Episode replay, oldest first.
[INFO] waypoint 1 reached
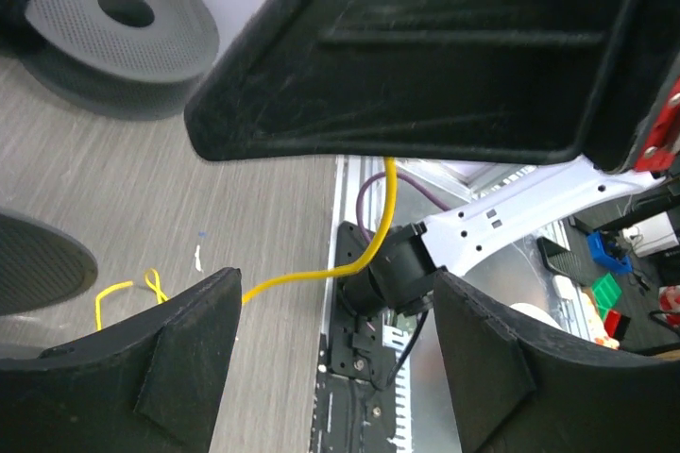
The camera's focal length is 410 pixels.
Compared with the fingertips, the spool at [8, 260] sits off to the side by 0.179 meters left.
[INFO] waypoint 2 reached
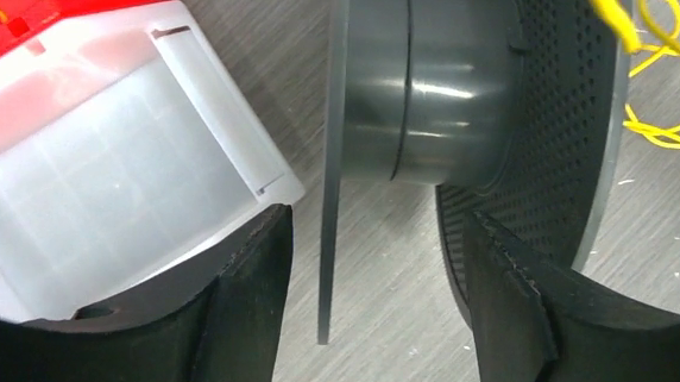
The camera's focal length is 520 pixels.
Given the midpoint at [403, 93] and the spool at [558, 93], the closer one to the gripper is the midpoint.
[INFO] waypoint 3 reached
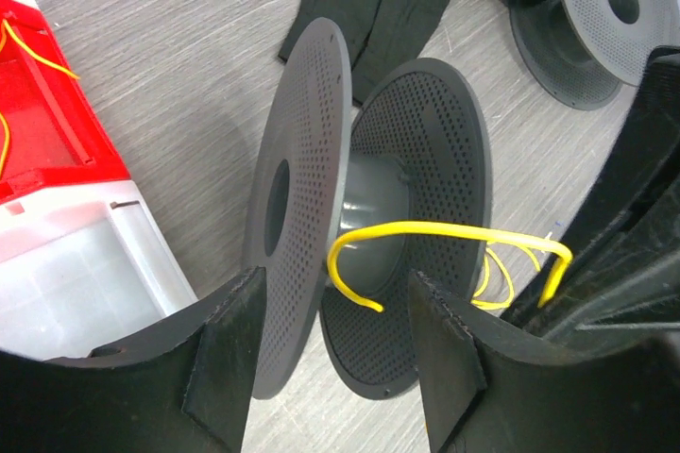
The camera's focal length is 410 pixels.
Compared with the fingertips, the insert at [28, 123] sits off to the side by 0.208 meters left.
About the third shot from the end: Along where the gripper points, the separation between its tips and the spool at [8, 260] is 0.046 meters.
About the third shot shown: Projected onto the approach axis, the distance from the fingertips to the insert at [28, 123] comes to 0.145 meters.
